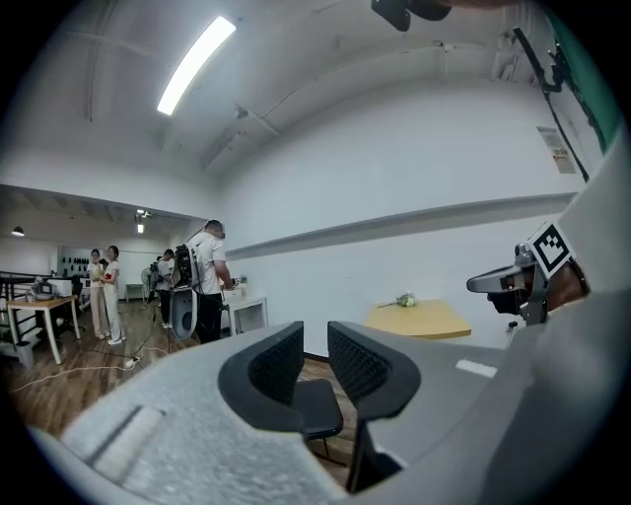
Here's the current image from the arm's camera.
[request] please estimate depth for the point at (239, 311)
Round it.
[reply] 2.3 meters
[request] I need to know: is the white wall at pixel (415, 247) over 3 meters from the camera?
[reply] No
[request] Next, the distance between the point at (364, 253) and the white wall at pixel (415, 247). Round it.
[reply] 0.5 meters
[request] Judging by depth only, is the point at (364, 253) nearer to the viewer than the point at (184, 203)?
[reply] Yes
